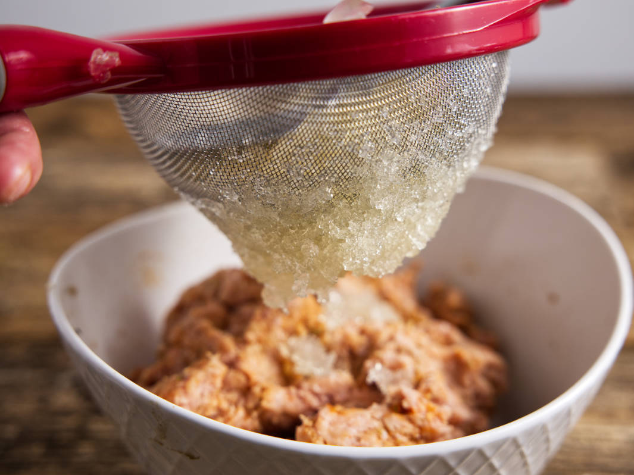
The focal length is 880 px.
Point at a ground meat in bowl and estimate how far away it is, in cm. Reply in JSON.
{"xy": [329, 363], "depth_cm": 33.4}
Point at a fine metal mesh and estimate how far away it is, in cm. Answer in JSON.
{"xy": [317, 128], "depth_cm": 28.4}
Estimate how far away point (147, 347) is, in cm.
38.8
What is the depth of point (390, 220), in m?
0.294
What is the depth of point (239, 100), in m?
0.279
